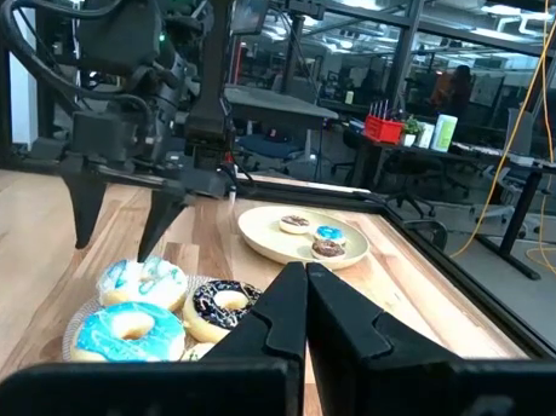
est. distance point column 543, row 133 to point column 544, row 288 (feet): 5.1
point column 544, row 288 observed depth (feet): 9.0
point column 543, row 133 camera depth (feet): 11.6
